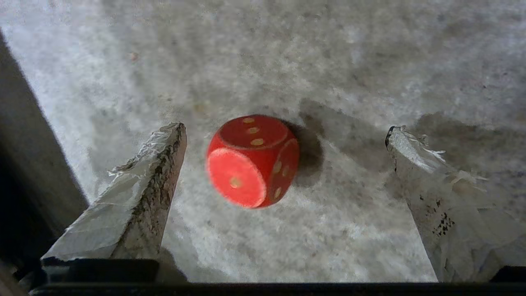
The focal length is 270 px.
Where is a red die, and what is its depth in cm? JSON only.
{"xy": [252, 160], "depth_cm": 15.8}
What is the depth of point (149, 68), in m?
0.233
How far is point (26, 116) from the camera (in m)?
0.426
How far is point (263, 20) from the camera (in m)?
0.162
